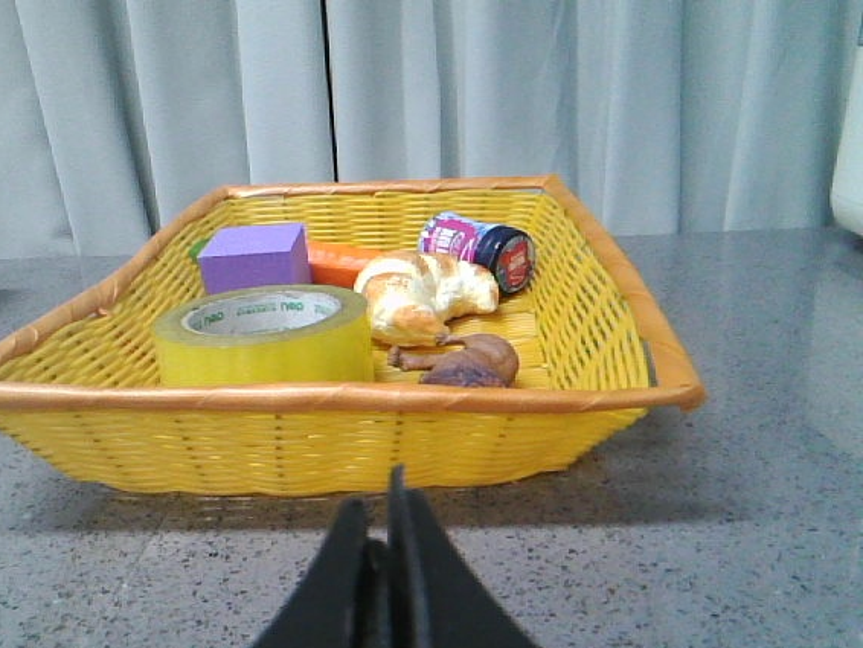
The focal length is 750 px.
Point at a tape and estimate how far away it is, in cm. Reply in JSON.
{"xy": [264, 337], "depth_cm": 34.6}
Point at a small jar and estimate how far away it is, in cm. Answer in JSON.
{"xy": [481, 249], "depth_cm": 51.6}
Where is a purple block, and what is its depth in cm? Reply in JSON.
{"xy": [255, 256], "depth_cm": 47.0}
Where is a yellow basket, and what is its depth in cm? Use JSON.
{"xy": [316, 435], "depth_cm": 28.6}
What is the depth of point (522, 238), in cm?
51.9
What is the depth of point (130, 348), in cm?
41.7
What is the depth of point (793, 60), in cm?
67.4
